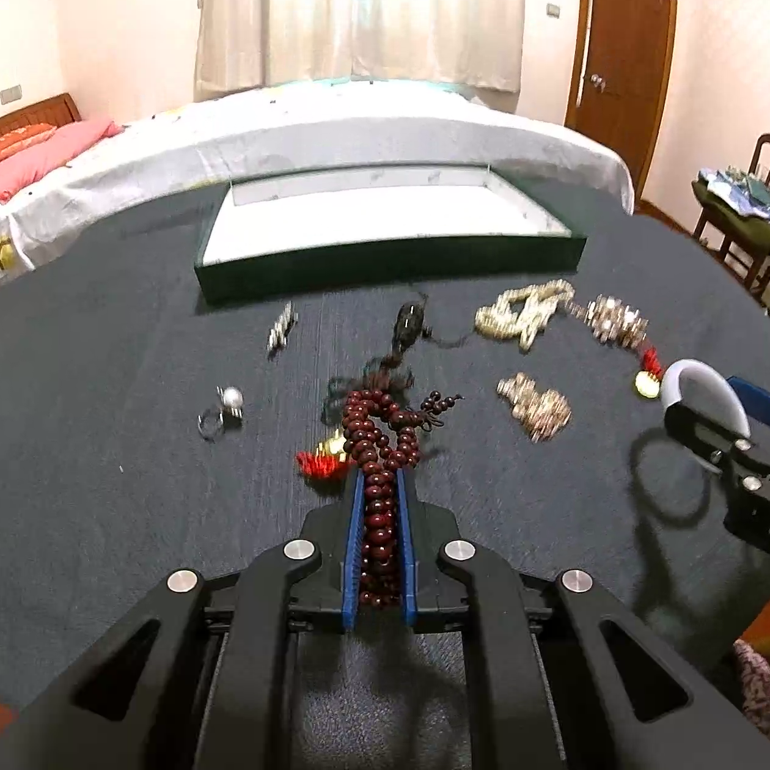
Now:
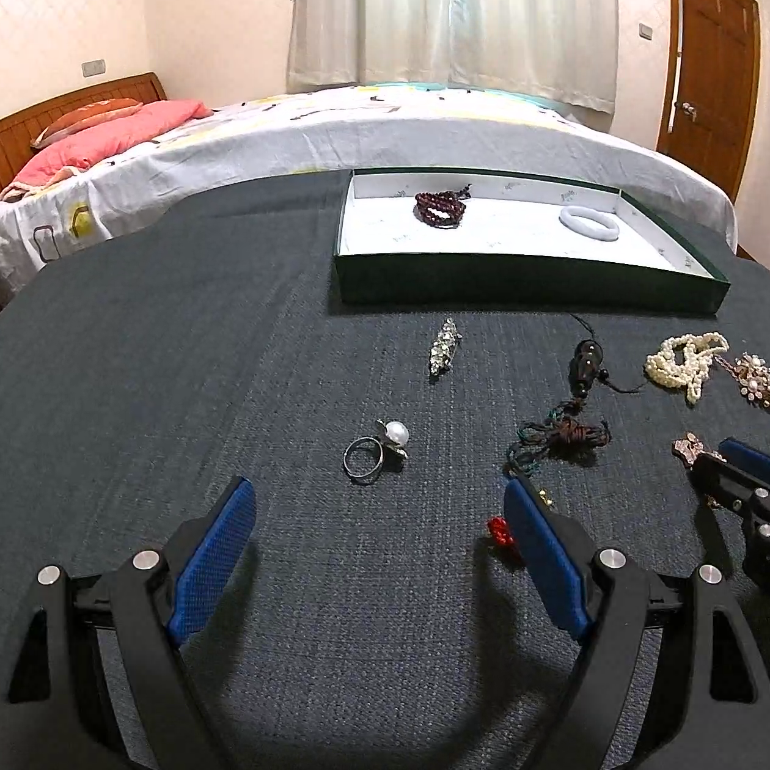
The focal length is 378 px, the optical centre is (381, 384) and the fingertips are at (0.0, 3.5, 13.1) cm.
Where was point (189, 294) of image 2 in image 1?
[91, 312]
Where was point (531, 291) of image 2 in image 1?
[368, 269]
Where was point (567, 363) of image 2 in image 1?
[392, 327]
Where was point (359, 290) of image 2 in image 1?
[218, 291]
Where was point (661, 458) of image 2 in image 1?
[482, 398]
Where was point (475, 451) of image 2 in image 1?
[300, 405]
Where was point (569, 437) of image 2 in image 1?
[375, 387]
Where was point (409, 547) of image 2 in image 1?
[244, 483]
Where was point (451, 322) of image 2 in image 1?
[289, 308]
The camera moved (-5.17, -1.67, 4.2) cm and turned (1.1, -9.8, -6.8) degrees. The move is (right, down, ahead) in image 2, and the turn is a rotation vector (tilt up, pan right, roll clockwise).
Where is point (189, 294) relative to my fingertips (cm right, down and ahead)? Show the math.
In image 1: (91, 312)
Lens distortion: too large to triangulate
Depth ≈ 25.4 cm
Right of the camera ≈ -14.5 cm
Down from the camera ≈ -6.8 cm
From the fingertips = (right, down, depth) − fingertips = (-14.5, -6.8, 25.4) − (0.0, 3.5, 13.1) = (-14.5, -10.3, 12.3) cm
Between the fingers? no
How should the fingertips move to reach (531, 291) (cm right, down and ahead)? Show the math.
In image 1: (368, 269)
Lens distortion: too large to triangulate
Depth ≈ 22.4 cm
Right of the camera ≈ 9.7 cm
Down from the camera ≈ -6.0 cm
From the fingertips = (right, down, depth) − fingertips = (9.7, -6.0, 22.4) − (0.0, 3.5, 13.1) = (9.7, -9.5, 9.3) cm
Between the fingers? no
